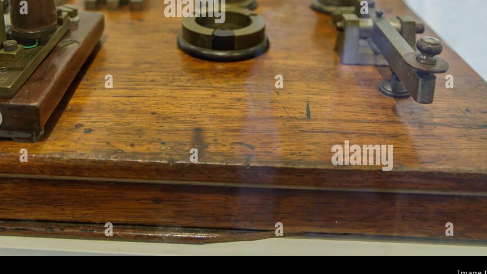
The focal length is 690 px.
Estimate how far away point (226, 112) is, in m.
0.402
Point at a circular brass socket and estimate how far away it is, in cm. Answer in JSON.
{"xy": [224, 36], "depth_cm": 47.0}
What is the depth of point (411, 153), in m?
0.363
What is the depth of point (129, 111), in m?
0.402
